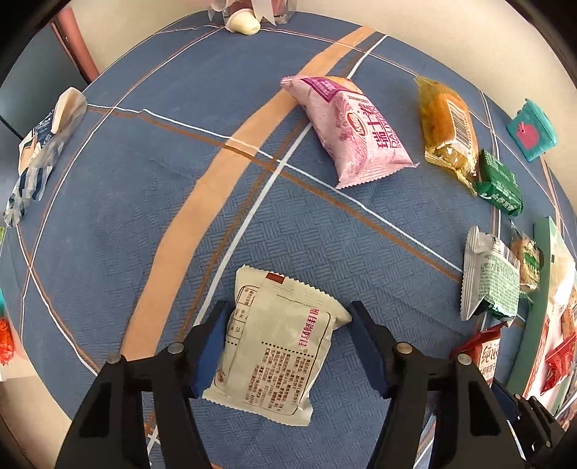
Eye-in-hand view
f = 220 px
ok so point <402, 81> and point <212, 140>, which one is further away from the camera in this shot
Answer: Point <402, 81>
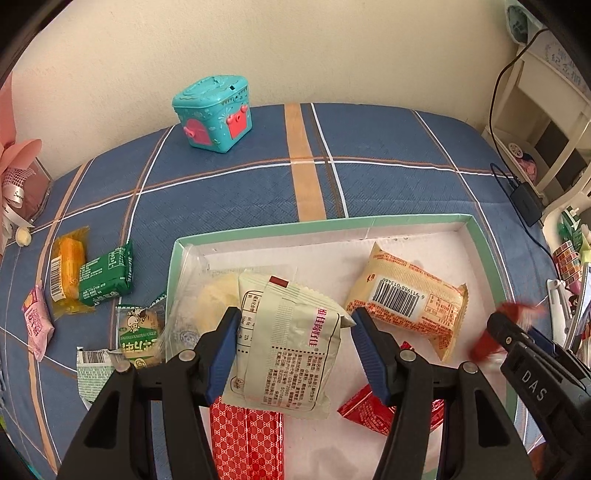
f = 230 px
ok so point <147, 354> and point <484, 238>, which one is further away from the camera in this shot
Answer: Point <484, 238>
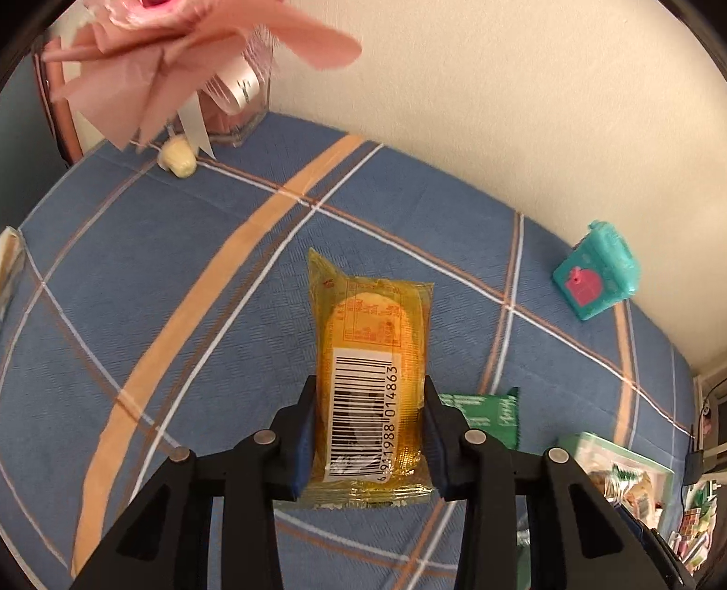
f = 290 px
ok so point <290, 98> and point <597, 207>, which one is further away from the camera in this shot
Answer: Point <290, 98>
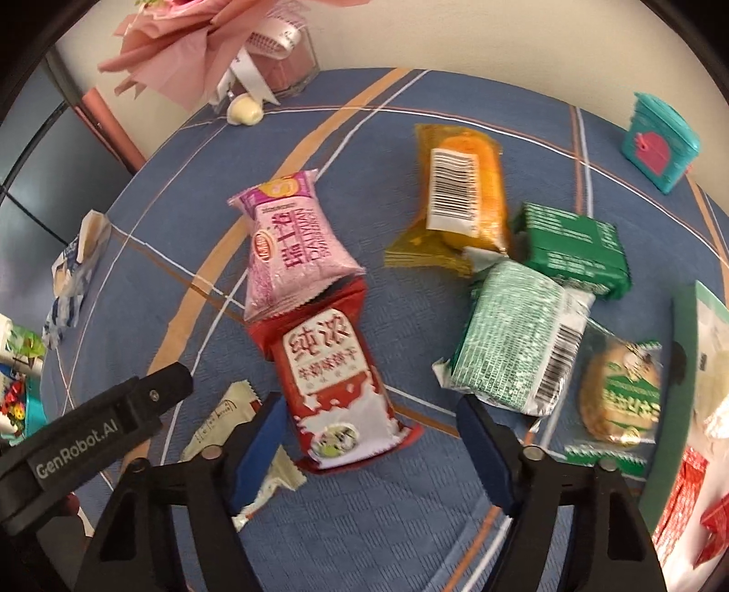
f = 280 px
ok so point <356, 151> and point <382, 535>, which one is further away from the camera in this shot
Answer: Point <356, 151>
